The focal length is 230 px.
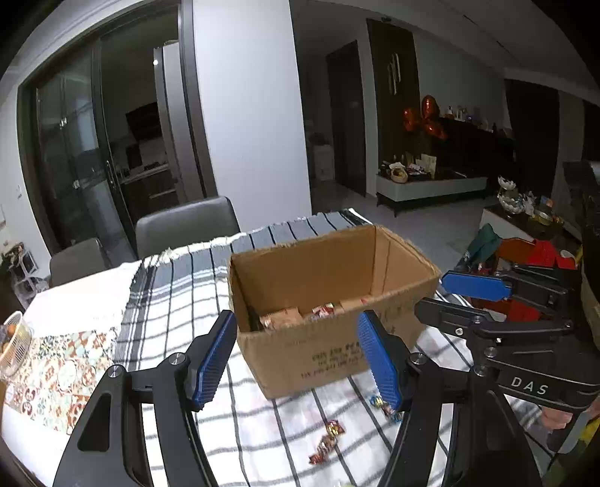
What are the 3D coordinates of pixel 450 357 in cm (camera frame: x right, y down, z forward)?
(24.0, 16.1, 27.5)

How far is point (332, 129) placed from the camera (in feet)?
10.383

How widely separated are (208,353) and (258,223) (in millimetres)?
1472

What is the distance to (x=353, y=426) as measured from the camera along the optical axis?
0.735 feet

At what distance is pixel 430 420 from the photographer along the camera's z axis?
4.6 cm

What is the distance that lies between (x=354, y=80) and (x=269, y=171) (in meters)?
2.005

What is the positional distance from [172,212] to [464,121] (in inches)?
135.75

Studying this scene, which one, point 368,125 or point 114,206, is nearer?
point 114,206

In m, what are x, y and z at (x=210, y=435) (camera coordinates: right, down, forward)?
(-0.115, 0.240, 0.219)

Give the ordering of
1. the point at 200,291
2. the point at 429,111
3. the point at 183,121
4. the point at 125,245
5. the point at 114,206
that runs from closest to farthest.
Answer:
the point at 200,291 → the point at 183,121 → the point at 114,206 → the point at 125,245 → the point at 429,111

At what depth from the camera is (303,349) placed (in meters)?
0.212

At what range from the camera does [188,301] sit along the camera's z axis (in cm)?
45.5

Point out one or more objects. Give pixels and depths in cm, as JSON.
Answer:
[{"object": "checked tablecloth", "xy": [169, 285], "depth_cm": 50.6}, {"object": "cardboard box", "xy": [330, 300], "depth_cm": 39.0}]

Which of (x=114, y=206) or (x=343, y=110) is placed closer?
(x=114, y=206)

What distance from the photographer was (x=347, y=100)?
248.2cm

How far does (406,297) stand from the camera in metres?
0.217

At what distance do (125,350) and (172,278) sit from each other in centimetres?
23.4

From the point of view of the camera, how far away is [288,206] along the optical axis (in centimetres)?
151.8
